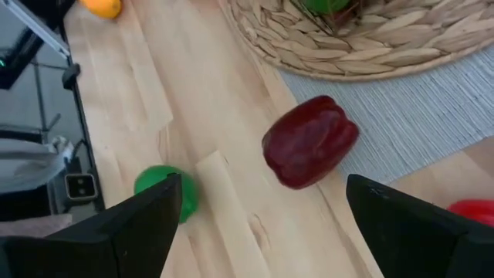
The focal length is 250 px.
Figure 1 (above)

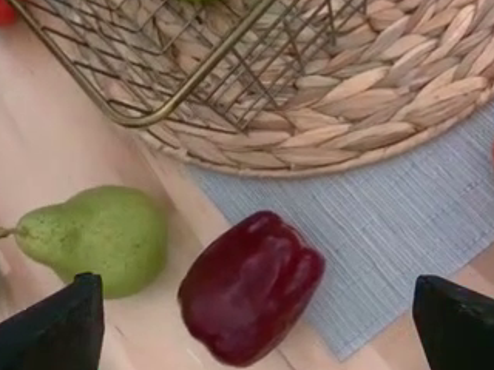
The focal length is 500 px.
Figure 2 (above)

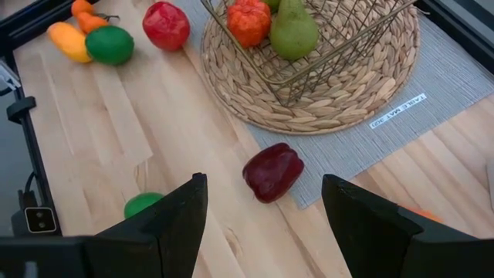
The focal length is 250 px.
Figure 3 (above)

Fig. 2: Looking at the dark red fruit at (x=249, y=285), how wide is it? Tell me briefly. 7.8 centimetres
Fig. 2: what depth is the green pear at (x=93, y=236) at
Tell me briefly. 29.1 centimetres or so.
